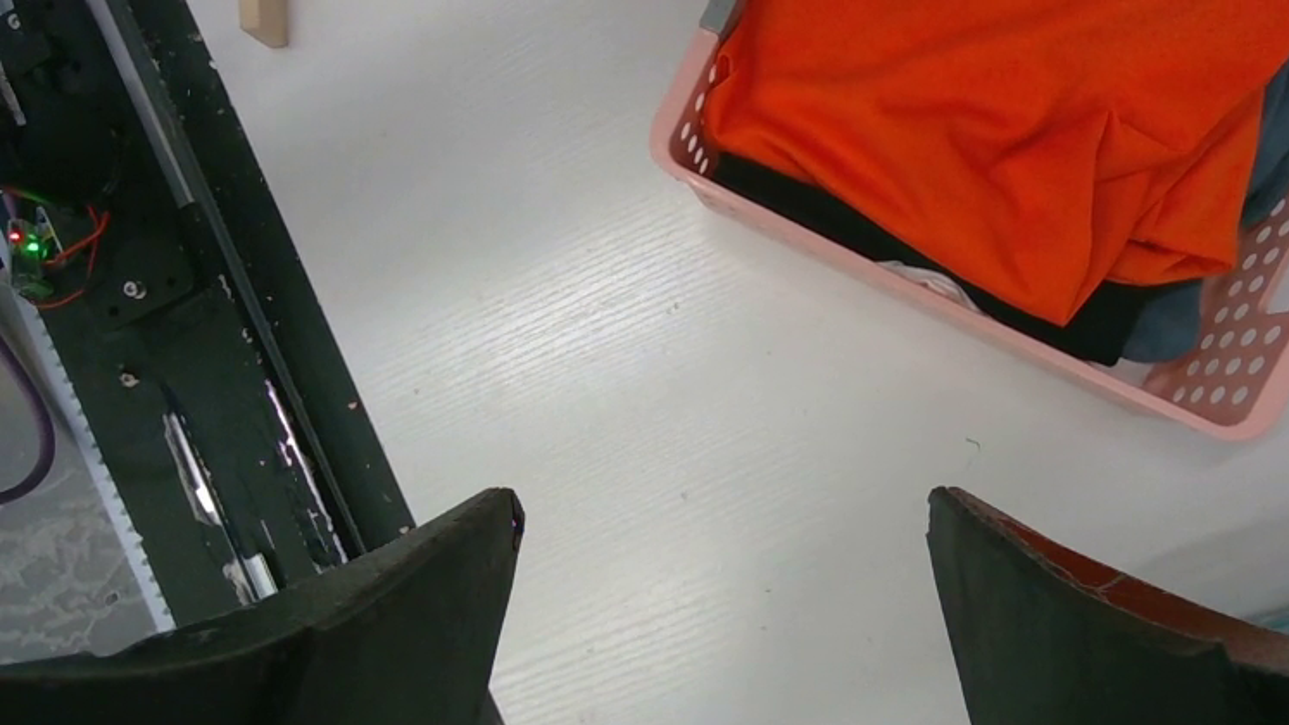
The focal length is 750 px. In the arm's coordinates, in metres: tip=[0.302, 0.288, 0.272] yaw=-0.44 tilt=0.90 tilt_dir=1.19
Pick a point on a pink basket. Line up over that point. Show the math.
Pink basket: at (1222, 389)
Spot straight below the gripper: (760, 454)
Error right in the picture ≈ 0.211 m
Error up in the picture ≈ 0.032 m
Picture right, in the arm's axes = (cos(yaw), sin(yaw)) = (cos(-0.44), sin(-0.44)) = (0.905, -0.426)
Picture up, in the arm's axes = (-sin(yaw), cos(yaw)) = (0.426, 0.905)
Move = error right × picture right + error up × picture up = 0.211 × (0.905, -0.426) + 0.032 × (0.426, 0.905) = (0.205, -0.061) m
Target = tip + move = (0.302, 0.288) + (0.205, -0.061) = (0.507, 0.227) m
Distance to move = √(0.205² + (-0.061)²) = 0.214 m
Lined up already (within 0.02 m)? 0.214 ≥ 0.02, so no
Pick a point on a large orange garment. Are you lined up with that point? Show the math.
Large orange garment: at (1029, 128)
Spot straight below the gripper: (760, 454)
Error right in the picture ≈ 0.116 m
Error up in the picture ≈ 0.140 m
Picture right, in the arm's axes = (cos(yaw), sin(yaw)) = (cos(-0.44), sin(-0.44)) = (0.905, -0.426)
Picture up, in the arm's axes = (-sin(yaw), cos(yaw)) = (0.426, 0.905)
Move = error right × picture right + error up × picture up = 0.116 × (0.905, -0.426) + 0.140 × (0.426, 0.905) = (0.165, 0.077) m
Target = tip + move = (0.302, 0.288) + (0.165, 0.077) = (0.467, 0.365) m
Distance to move = √(0.165² + 0.077²) = 0.182 m
Lined up (within 0.02 m)? 0.182 ≥ 0.02, so no
